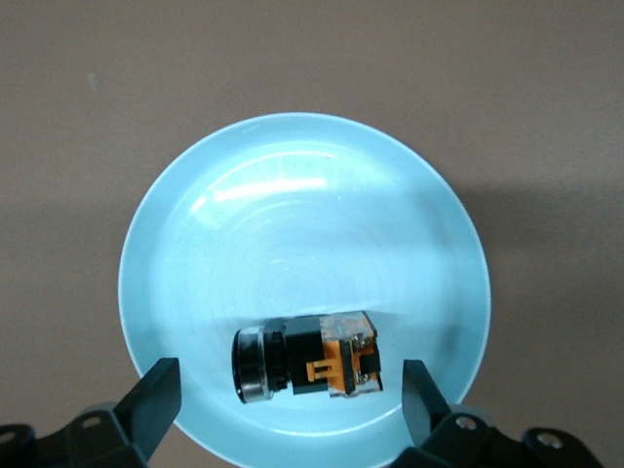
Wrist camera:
On the wrist cam picture, the light blue plate at (293, 215) is away from where the fingers aim, vertically, by 7.1 cm up.
The distance separating the orange switch at (307, 356) from the fingertips is 1.3 cm.
Along the gripper's pointing direction, the light blue plate at (293, 215) lies ahead of the fingertips by 3.6 cm.
